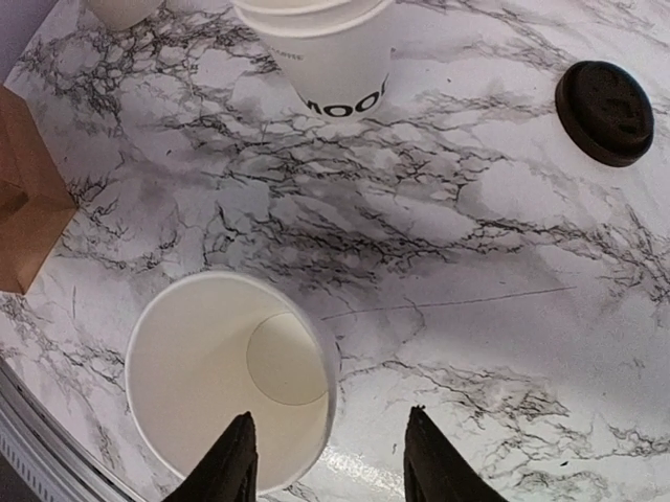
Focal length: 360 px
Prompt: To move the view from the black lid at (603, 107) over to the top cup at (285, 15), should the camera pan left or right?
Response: Left

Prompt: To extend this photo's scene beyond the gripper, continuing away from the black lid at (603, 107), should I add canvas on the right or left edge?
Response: Left

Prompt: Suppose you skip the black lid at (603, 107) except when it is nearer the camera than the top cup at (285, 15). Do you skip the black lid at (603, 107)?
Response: Yes

